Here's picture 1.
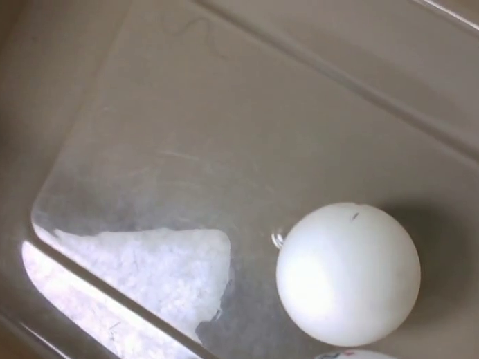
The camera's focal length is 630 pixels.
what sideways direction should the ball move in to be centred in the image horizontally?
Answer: left
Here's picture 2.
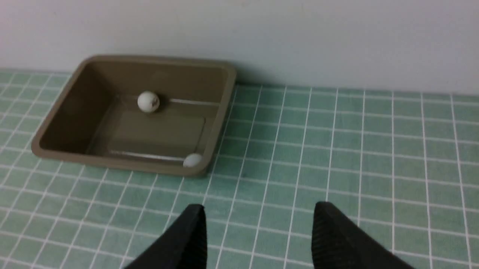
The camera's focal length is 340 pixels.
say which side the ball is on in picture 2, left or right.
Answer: left
